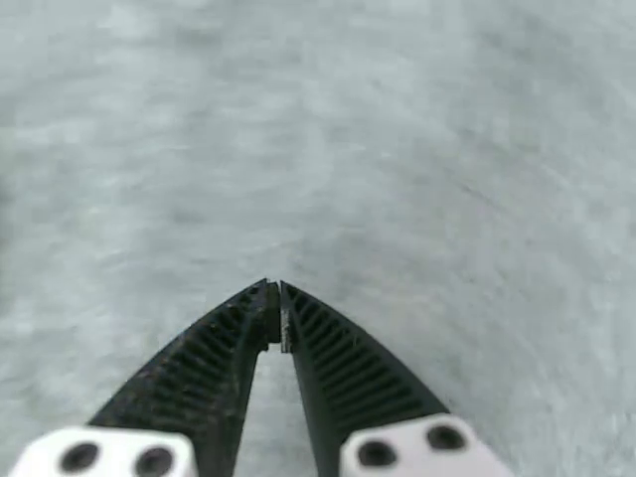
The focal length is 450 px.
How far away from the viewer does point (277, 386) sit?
150mm

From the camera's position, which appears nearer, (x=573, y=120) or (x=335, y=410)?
(x=335, y=410)

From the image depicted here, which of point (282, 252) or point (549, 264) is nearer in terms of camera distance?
point (282, 252)

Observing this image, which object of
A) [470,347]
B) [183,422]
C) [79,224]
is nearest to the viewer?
[183,422]

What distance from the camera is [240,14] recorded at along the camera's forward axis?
14.4 cm

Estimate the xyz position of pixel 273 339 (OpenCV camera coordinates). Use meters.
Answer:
(-0.011, 0.030, 0.127)

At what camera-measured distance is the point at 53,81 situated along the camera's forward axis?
0.13m

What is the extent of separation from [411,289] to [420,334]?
1.6 centimetres

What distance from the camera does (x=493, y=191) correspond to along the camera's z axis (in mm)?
172

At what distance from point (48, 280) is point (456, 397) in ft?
0.47

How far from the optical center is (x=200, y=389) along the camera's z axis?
8.9 centimetres

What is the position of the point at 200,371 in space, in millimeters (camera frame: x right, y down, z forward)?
(-23, 29, 94)

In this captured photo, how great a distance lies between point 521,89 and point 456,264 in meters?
0.07

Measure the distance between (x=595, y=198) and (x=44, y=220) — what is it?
202 millimetres

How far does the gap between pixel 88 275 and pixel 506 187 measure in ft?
0.49

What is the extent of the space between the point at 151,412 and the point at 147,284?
6.6 centimetres

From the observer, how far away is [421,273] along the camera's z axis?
165 millimetres

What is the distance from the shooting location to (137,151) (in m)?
0.14

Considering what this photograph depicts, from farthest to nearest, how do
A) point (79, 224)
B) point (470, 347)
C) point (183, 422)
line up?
point (470, 347)
point (79, 224)
point (183, 422)

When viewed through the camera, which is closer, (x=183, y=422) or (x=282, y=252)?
(x=183, y=422)

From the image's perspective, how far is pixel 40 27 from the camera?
133 mm

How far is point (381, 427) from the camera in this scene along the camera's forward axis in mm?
80

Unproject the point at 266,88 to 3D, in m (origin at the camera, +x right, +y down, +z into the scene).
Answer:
(-0.015, -0.047, 0.147)
